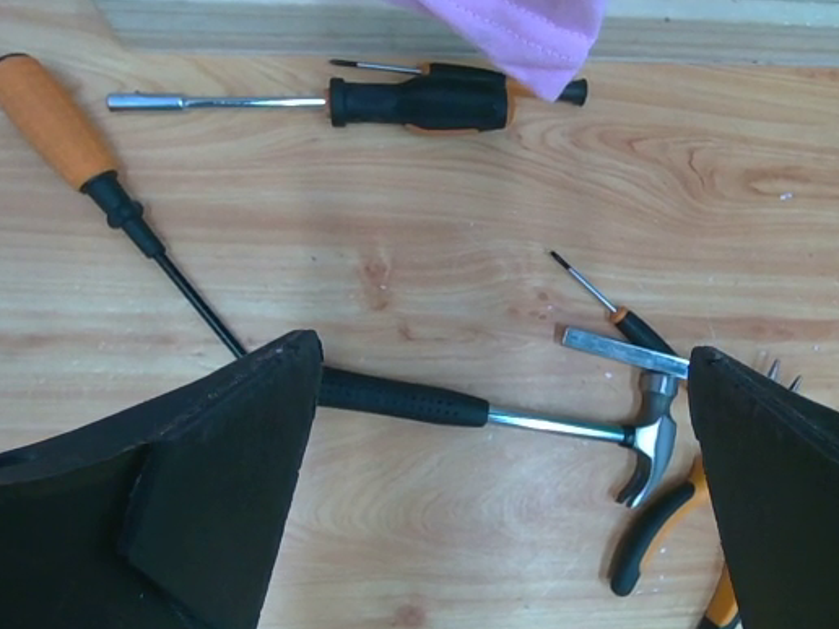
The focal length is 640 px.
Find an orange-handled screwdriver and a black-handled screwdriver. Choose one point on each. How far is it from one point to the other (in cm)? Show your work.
Orange-handled screwdriver: pixel (33, 99), depth ≈ 27.7 cm
Black-handled screwdriver: pixel (431, 104), depth ≈ 32.3 cm
Offset in the image plane ≈ 17.2 cm
Depth offset = 32.3 - 27.7 = 4.6 cm
Straight-line distance = √(offset in the image plane² + depth offset²) = √(17.2² + 4.6²) = 17.8 cm
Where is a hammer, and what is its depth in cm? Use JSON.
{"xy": [358, 392], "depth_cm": 30.7}
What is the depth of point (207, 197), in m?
0.314
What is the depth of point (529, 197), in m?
0.358
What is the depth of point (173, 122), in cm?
31.3
